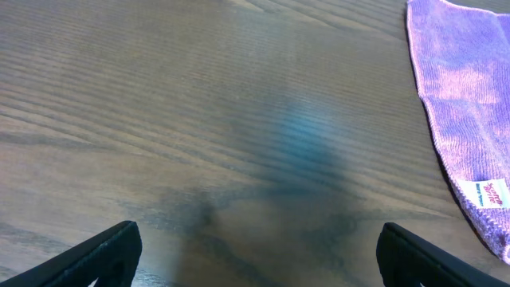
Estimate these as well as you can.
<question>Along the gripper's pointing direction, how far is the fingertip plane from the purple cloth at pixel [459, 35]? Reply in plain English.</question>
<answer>The purple cloth lies ahead of the gripper tips, along the gripper axis, by 24.7 centimetres.</answer>
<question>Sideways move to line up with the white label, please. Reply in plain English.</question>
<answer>The off-center distance of the white label from the gripper centerline is 18.1 centimetres to the right.</answer>
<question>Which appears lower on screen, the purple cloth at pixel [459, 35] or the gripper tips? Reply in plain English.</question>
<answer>The gripper tips are lower in the picture.</answer>
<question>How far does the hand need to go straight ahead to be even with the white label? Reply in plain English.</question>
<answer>In the pointing direction, the distance still to close between the jaws and the white label is 9.2 centimetres.</answer>
